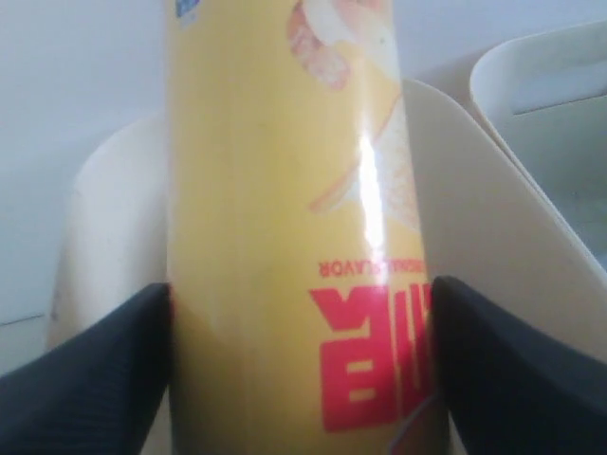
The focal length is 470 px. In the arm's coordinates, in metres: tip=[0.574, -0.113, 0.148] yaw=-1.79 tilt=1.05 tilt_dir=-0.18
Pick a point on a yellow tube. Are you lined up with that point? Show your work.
Yellow tube: pixel (298, 267)
Where the gripper would land if it went straight down: (307, 330)
Error right in the picture ≈ 0.001 m
Error up in the picture ≈ -0.003 m
Picture right, in the arm's axes = (cos(yaw), sin(yaw)) = (cos(-1.79), sin(-1.79)) = (-0.217, -0.976)
Picture up, in the arm's axes = (-sin(yaw), cos(yaw)) = (0.976, -0.217)
Move = error right * picture right + error up * picture up = 0.001 * (-0.217, -0.976) + (-0.003) * (0.976, -0.217) = (-0.003, 0.000) m
Goal = tip + move = (0.574, -0.113) + (-0.003, 0.000) = (0.571, -0.113) m
Length of the move = sqrt((-0.003)^2 + 0.000^2) = 0.003 m
Lined up (within 0.02 m)? 0.003 < 0.02, so yes
